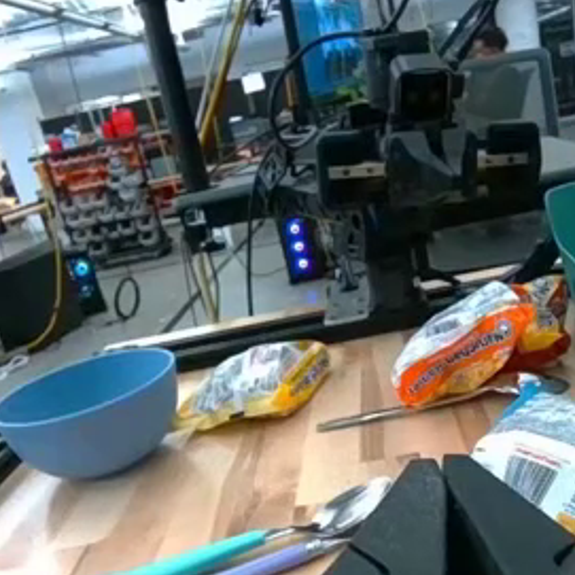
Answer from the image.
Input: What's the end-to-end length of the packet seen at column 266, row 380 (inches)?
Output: Roughly 4.9 inches.
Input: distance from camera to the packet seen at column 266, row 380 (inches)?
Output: Roughly 22.7 inches.
